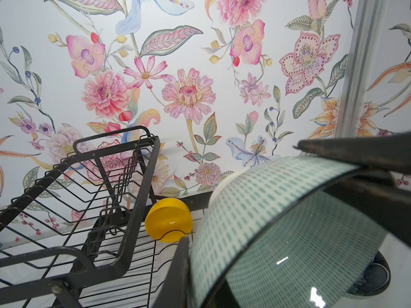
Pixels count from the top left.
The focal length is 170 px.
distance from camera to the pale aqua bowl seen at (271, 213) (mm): 59
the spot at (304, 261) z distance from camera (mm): 126
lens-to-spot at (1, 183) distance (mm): 466
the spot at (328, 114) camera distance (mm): 595
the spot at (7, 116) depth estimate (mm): 407
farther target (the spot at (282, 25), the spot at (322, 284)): spot at (282, 25)
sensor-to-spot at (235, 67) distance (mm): 479
